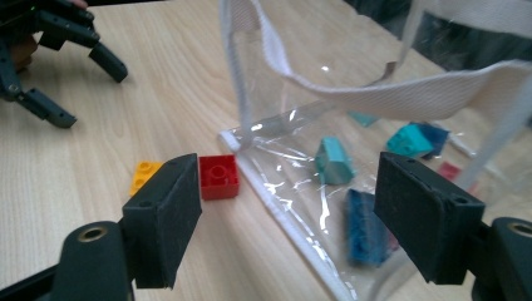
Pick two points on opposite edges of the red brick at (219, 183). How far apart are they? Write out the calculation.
Actual size ≈ 3.6 cm
Endpoints: (217, 156), (221, 198)
Size in the image = √((221 − 217)² + (198 − 156)²) = 42 px
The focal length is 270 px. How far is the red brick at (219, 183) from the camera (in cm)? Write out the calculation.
Distance from the camera = focal length × actual size / size in the image = 270 × 3.6 / 42 = 23.1 cm
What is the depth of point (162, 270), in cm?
6.8
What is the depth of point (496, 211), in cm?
26.9
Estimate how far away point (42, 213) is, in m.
0.20
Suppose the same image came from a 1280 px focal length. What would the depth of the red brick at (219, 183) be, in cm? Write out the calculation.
Distance from the camera = focal length × actual size / size in the image = 1280 × 3.6 / 42 = 109.7 cm
